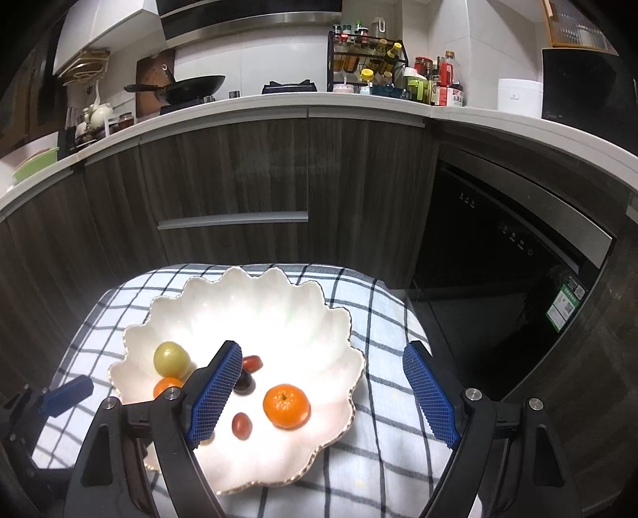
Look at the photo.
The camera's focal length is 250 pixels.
Is the surface at x=198, y=203 more distant from the camera than 0.3 m?
yes
how far is the surface at x=156, y=114 from the surface at x=510, y=191 in real life
Measure in meters.
approximately 1.573 m
farther from camera: the surface at x=300, y=302 or the surface at x=156, y=114?
the surface at x=156, y=114
closer to camera: the surface at x=153, y=139 or the surface at x=510, y=191?
the surface at x=510, y=191
